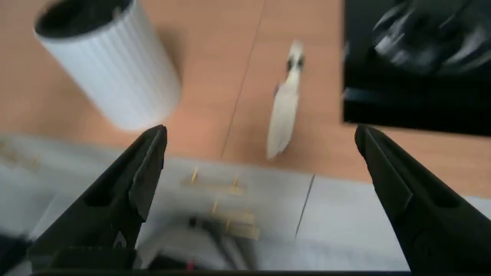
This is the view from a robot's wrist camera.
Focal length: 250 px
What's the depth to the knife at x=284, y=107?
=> Approx. 436mm
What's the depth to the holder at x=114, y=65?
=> Approx. 361mm
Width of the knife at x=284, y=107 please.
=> Approx. 42mm
